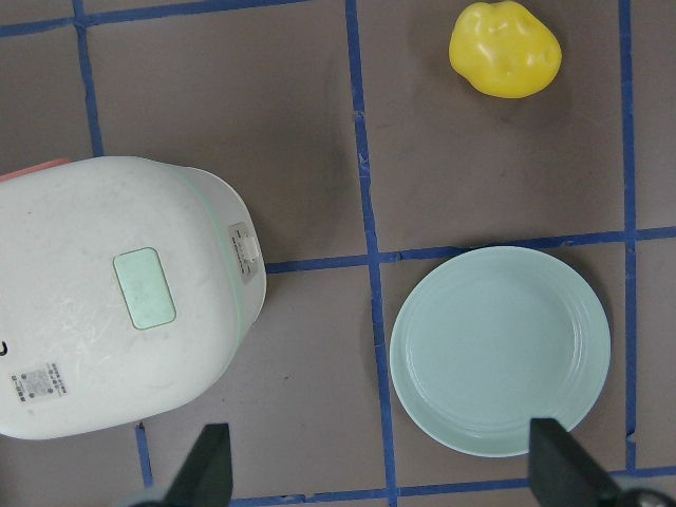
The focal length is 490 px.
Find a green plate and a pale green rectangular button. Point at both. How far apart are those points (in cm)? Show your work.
Green plate: pixel (501, 343), depth ≈ 46.3 cm
Pale green rectangular button: pixel (139, 269), depth ≈ 27.8 cm
Offset across the image ≈ 27.6 cm
Depth offset = 46.3 - 27.8 = 18.5 cm
Distance = sqrt(offset across the image^2 + depth offset^2) = sqrt(27.6^2 + 18.5^2) = 33.2 cm
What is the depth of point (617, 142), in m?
0.440
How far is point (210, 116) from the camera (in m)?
0.447
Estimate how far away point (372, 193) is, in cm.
45.3
